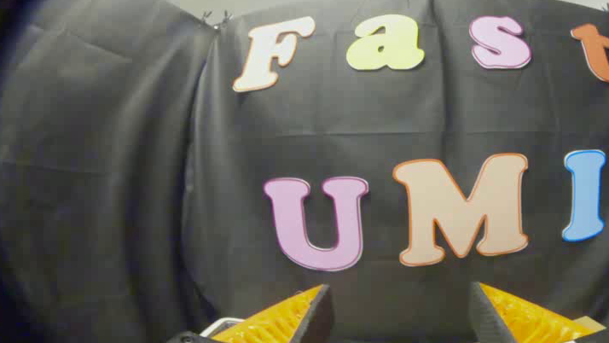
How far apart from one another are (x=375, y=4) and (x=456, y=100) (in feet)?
1.469

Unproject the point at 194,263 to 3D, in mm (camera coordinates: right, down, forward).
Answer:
(-392, 330, 841)

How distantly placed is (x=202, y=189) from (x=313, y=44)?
588mm

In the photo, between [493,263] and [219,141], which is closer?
[493,263]

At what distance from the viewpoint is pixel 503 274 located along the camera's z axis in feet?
1.783

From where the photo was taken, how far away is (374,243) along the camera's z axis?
0.662 m

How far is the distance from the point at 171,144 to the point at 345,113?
21.55 inches

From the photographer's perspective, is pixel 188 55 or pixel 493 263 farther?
pixel 188 55

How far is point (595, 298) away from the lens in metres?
0.414

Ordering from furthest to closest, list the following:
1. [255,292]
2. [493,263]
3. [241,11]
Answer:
[241,11] → [255,292] → [493,263]

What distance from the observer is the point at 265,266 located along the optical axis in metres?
0.760

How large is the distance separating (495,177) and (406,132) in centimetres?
26.4

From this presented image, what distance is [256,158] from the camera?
0.784m

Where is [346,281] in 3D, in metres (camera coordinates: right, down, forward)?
(0.093, 0.332, 0.682)

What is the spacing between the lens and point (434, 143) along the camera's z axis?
0.625 meters

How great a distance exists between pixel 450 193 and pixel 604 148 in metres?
0.531

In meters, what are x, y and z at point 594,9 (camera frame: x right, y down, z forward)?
(0.996, -0.778, 0.432)

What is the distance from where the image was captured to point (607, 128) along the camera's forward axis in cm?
44.3

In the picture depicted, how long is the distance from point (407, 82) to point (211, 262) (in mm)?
836

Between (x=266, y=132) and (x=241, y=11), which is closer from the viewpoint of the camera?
(x=266, y=132)

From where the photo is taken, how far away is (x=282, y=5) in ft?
2.702

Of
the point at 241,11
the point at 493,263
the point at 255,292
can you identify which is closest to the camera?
the point at 493,263

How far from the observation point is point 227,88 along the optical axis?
0.841m
